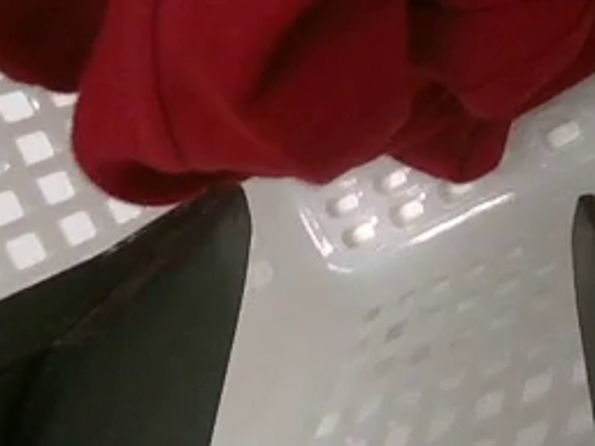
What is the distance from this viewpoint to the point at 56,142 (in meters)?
0.221

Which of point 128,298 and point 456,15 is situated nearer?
point 128,298

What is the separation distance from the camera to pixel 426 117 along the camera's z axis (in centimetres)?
19.4

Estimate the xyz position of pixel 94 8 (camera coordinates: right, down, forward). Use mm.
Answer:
(-46, -50, 216)

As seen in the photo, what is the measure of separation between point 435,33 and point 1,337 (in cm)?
10.4

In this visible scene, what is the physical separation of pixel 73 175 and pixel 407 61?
0.092 metres

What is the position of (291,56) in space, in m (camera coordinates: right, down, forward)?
(-0.001, -0.027, 0.150)

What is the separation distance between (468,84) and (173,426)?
0.304 feet

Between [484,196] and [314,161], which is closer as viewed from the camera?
[314,161]

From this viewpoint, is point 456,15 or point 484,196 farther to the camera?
point 484,196

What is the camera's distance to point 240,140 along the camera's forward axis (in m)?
0.157

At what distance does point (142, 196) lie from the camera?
0.189 meters

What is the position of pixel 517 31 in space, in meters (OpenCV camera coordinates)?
(0.042, -0.037, 0.168)

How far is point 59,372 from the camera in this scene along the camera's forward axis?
0.082 meters

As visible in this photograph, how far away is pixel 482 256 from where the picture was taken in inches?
9.16

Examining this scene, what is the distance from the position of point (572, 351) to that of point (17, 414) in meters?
0.128

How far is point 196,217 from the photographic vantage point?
0.134 metres

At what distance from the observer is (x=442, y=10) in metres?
0.166

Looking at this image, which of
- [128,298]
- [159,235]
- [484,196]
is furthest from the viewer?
[484,196]

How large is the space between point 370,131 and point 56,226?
0.083 meters

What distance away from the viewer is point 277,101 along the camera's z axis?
0.500 feet

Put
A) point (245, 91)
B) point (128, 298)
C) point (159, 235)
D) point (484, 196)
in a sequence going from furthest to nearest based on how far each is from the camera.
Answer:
1. point (484, 196)
2. point (245, 91)
3. point (159, 235)
4. point (128, 298)

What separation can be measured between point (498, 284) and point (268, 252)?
0.214 ft
